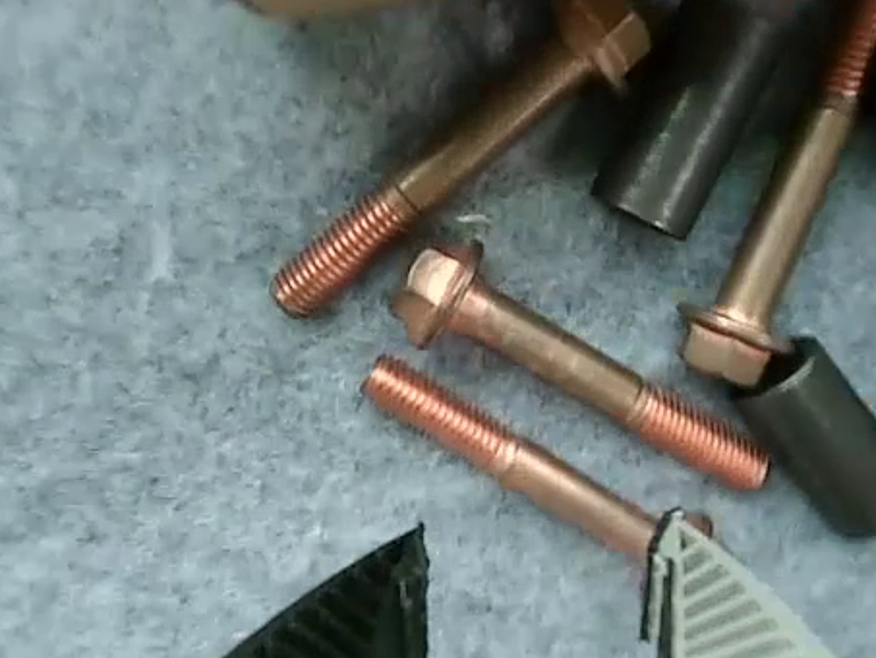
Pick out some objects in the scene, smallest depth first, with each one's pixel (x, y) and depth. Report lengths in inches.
- copper flange bolt: [443, 291], 5.7 in
- copper flange bolt: [399, 389], 6.2 in

